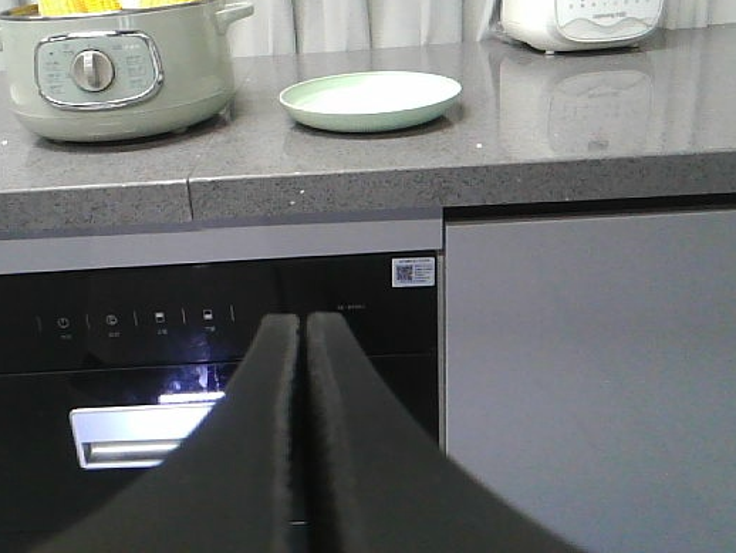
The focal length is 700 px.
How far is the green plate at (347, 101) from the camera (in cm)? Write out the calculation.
Physical span ≈ 18.8 cm
Opposite edges: (280, 101), (453, 101)
Span in pixels = 453 − 280 = 173 px
Distance = focal length × physical span ÷ span in pixels = 700 × 18.8 ÷ 173 = 76.1 cm
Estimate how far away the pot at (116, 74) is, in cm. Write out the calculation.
Physical span ≈ 12.5 cm
Opposite edges: (111, 11), (123, 139)
Span in pixels = √((123 − 111)² + (139 − 11)²) = 129 px
Distance = focal length × physical span ÷ span in pixels = 700 × 12.5 ÷ 129 = 67.8 cm
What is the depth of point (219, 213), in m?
0.625
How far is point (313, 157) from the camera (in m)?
0.656
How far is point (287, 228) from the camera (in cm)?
64.2
